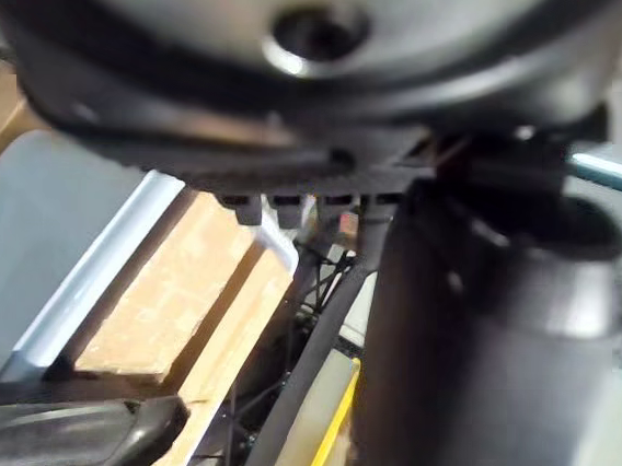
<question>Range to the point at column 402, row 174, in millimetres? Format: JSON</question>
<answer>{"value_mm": 65}</answer>
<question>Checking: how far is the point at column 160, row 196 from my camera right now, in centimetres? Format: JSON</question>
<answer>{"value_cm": 31.7}</answer>
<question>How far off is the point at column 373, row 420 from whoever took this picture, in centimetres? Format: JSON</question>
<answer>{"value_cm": 6.1}</answer>
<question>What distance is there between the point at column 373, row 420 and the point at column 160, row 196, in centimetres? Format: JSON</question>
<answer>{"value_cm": 30.7}</answer>
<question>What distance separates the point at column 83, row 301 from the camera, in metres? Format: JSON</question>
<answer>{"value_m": 0.303}</answer>
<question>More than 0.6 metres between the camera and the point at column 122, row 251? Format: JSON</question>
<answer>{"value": false}</answer>
